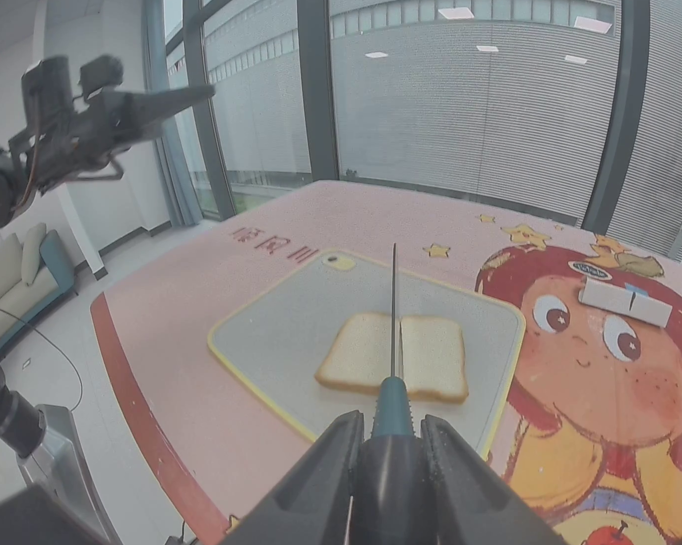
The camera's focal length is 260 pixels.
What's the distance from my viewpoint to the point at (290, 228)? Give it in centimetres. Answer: 43.6 cm
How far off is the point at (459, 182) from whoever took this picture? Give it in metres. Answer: 1.152 m
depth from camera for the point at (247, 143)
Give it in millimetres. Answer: 2021 mm
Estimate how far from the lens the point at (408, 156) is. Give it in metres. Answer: 1.257 m
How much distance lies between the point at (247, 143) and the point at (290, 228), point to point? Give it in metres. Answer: 1.999 m
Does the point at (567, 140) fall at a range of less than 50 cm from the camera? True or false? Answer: false
